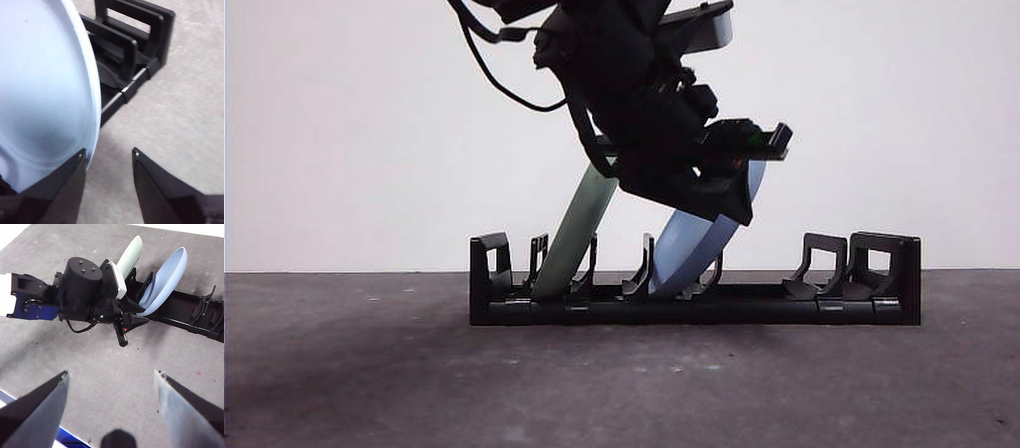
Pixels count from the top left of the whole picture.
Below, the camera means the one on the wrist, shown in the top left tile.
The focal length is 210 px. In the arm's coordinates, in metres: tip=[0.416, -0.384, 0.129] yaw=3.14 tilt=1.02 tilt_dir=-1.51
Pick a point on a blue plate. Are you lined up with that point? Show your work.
Blue plate: at (27, 89)
Spot straight below the gripper: (121, 208)
Offset right in the image: about -0.061 m
Offset up in the image: about 0.057 m
Image right, in the arm's axes = (cos(yaw), sin(yaw)) = (cos(3.14), sin(3.14)) = (-1.000, 0.002)
Image up, in the arm's axes = (-sin(yaw), cos(yaw)) = (-0.002, -1.000)
Move = offset right * image right + offset up * image up = -0.061 * (-1.000, 0.002) + 0.057 * (-0.002, -1.000) = (0.061, -0.057) m
Target = tip + move = (0.416, -0.384) + (0.061, -0.057) = (0.477, -0.441) m
Length of the move = sqrt(0.061^2 + (-0.057)^2) = 0.083 m
Lined up (within 0.02 m)? 0.083 >= 0.02, so no
